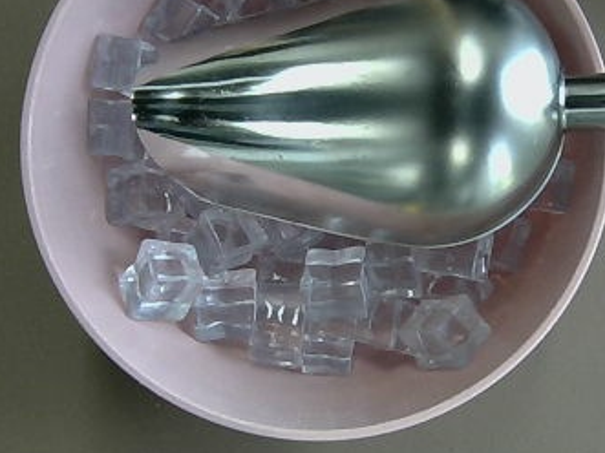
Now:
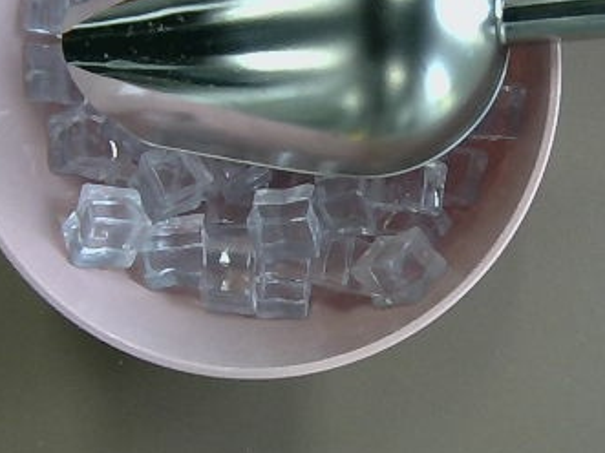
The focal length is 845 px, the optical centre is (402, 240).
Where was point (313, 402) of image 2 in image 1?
[344, 452]
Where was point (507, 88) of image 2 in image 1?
[558, 166]
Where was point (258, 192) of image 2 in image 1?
[309, 252]
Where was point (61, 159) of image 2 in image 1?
[118, 211]
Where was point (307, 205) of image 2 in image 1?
[359, 268]
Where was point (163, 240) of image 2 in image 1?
[213, 293]
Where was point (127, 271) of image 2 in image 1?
[178, 323]
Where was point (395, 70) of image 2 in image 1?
[459, 149]
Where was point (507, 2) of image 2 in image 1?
[569, 90]
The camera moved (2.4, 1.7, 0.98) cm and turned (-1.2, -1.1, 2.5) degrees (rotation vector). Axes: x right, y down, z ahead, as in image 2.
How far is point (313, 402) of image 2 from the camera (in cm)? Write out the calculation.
Match in image 1: (344, 452)
Lens distortion: small
Corrected for the turn = (344, 452) rotated by (1.2, 1.1, -2.5) degrees = (369, 435)
Parallax in x = 369 - 313 = 56 px
Pixels from centre = 369 - 402 = -33 px
Depth = (focal length * move right - pixels from centre * move ahead) / parallax = (845 * 2.4 - (-33) * 0.98) / 56 = (2028 - (-32.34)) / 56 = 2060.34 / 56 = 36.8 cm
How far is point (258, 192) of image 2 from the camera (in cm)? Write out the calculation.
Match in image 1: (309, 252)
Lens distortion: small
Corrected for the turn = (309, 252) rotated by (1.2, 1.1, -2.5) degrees = (326, 238)
Parallax in x = 326 - 258 = 68 px
Pixels from centre = 326 - 402 = -76 px
Depth = (focal length * move right - pixels from centre * move ahead) / parallax = (845 * 2.4 - (-76) * 0.98) / 68 = (2028 - (-74.48)) / 68 = 2102.48 / 68 = 30.9 cm
